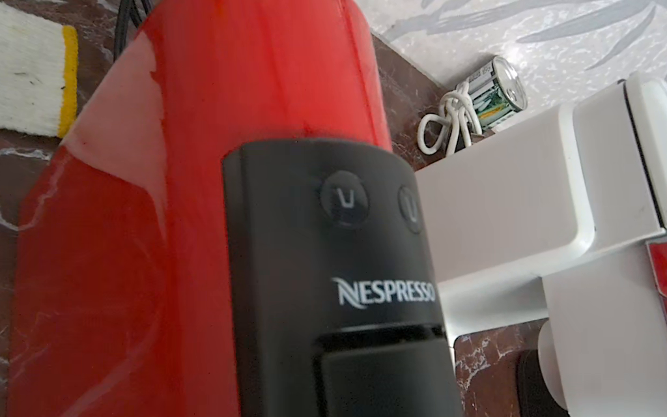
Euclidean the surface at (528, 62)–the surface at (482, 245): 0.426 metres
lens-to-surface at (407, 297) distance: 0.093 metres
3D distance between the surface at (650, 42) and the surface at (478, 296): 0.490 metres
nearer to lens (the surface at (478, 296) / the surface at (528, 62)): The surface at (478, 296)
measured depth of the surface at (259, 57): 0.101 metres
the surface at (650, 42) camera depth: 0.581 metres
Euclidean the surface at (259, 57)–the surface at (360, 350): 0.065 metres
